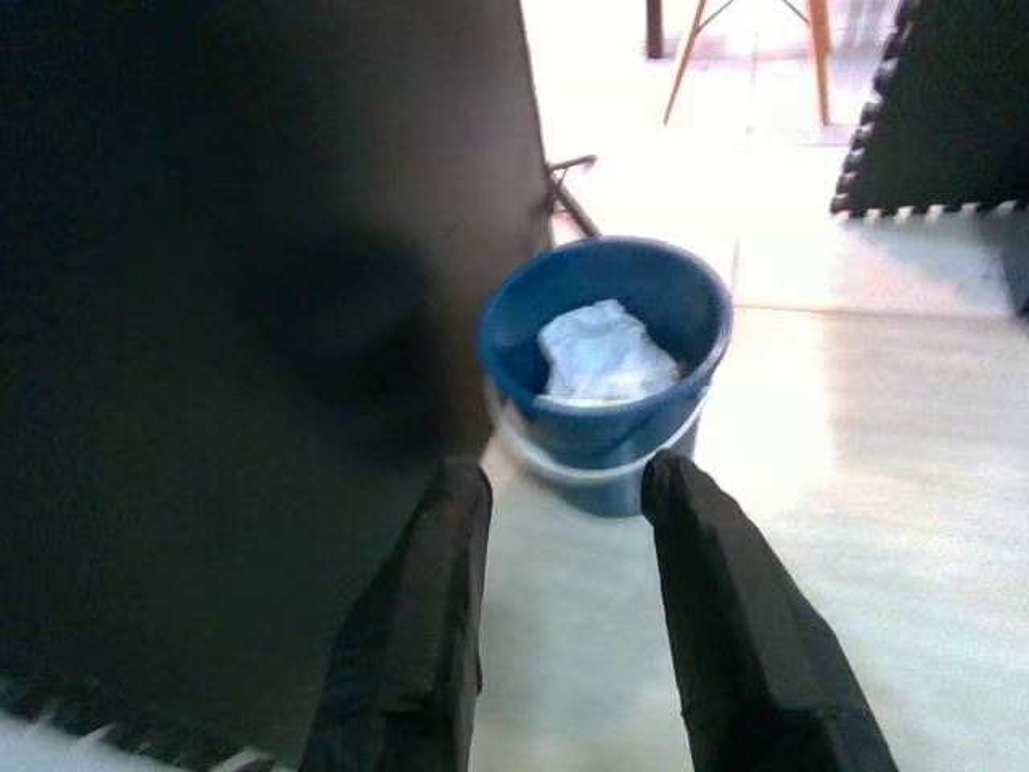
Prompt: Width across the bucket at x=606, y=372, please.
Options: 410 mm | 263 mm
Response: 263 mm

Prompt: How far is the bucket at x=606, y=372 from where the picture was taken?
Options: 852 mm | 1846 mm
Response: 852 mm

